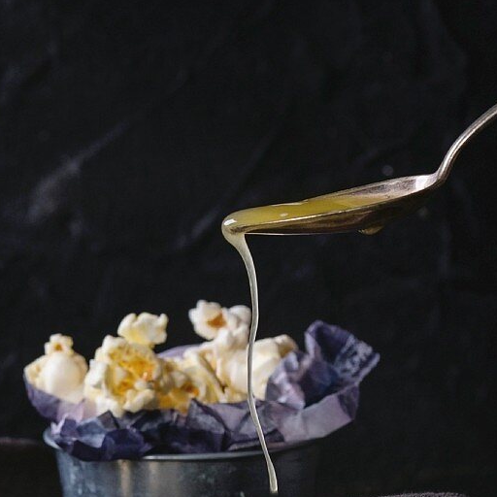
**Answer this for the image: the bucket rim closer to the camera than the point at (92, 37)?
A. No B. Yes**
B

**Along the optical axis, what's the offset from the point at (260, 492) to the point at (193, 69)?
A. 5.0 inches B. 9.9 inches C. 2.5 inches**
B

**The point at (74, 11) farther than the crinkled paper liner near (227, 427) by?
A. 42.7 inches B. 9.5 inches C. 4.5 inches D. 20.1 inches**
B

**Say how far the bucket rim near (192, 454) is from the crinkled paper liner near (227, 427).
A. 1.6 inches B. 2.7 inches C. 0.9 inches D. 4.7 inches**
C

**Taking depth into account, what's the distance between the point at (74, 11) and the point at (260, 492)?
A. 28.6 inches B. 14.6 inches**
B

